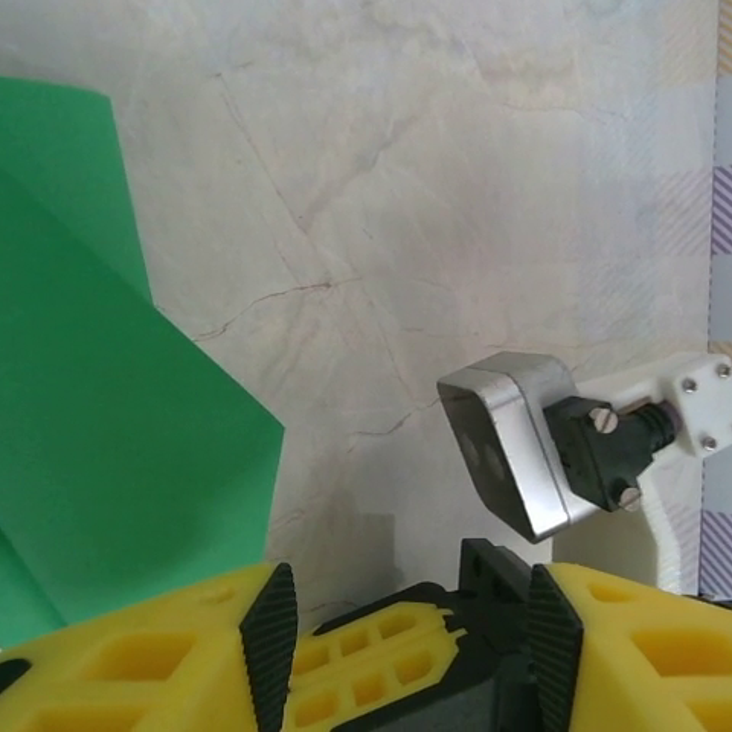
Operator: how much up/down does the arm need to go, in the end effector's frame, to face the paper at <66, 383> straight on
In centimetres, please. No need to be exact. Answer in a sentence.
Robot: The TCP, moving up or down in the tool frame to center on the paper at <66, 383>, needs to go 2 cm up.
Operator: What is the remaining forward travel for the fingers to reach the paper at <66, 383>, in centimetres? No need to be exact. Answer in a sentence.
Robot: Measured along the approach axis, the fingertips are short of the paper at <66, 383> by 3 cm.
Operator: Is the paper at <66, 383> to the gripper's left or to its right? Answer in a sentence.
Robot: In this image, the paper at <66, 383> sits on the gripper's left.
